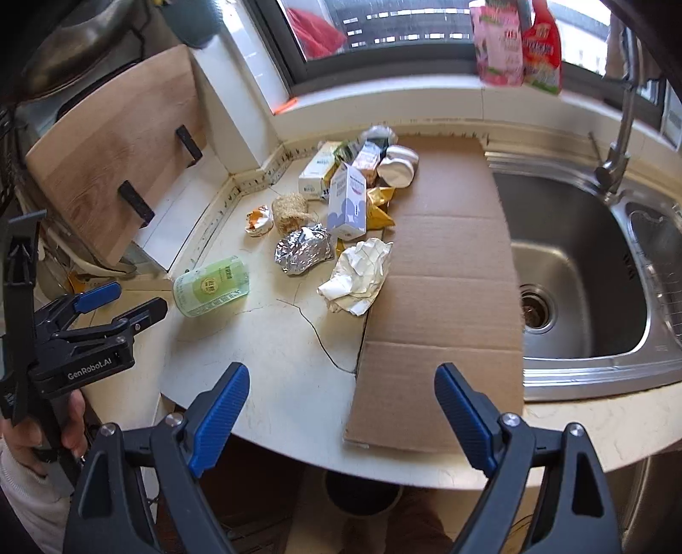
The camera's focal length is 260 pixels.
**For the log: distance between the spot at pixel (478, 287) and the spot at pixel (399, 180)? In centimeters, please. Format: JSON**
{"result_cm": 19.9}

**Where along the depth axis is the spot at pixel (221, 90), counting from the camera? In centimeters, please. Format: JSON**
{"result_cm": 33.4}

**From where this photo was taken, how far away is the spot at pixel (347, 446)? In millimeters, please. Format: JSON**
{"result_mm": 218}

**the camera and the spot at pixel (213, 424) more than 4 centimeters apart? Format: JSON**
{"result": true}

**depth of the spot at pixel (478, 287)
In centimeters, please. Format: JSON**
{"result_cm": 25.3}

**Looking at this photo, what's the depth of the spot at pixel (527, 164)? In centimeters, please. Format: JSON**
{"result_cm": 34.6}

